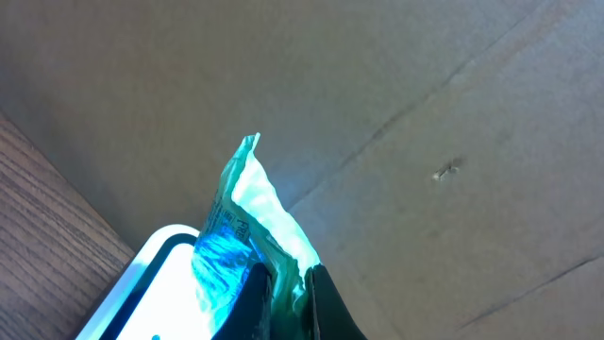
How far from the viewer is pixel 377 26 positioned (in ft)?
0.616

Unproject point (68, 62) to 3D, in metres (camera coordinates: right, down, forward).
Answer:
(-0.189, -0.087, 0.248)

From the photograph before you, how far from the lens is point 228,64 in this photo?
21.5 cm

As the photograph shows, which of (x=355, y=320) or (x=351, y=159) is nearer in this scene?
(x=351, y=159)

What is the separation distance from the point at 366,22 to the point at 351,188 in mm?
108

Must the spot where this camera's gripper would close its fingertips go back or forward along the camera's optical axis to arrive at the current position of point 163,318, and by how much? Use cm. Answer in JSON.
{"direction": "forward", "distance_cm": 6.0}

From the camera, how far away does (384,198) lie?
210mm

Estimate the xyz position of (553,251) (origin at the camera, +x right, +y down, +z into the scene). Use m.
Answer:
(0.162, 0.053, 0.192)

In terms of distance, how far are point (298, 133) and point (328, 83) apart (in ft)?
0.129

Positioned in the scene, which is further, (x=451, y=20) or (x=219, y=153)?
(x=219, y=153)

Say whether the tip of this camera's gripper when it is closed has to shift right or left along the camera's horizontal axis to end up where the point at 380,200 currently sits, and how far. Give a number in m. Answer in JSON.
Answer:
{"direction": "right", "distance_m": 0.056}

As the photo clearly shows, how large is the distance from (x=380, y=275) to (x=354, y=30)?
0.555 feet

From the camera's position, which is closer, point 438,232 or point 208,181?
point 438,232

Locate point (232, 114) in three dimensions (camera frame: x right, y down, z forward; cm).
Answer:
(-4.8, -3.9, 22.3)

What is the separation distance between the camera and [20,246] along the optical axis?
196 millimetres

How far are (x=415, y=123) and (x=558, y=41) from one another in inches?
3.35

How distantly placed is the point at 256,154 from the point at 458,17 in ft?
0.506

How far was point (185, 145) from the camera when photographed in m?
0.238

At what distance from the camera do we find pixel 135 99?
0.240 metres

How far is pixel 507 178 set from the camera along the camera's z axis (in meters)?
0.189

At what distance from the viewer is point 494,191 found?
0.192m

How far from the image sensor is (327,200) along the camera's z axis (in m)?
0.220

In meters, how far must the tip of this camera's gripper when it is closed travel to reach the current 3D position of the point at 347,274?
0.146

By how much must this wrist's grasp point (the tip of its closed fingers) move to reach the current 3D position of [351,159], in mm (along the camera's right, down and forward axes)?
(36, -41, 114)

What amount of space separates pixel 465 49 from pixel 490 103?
35mm
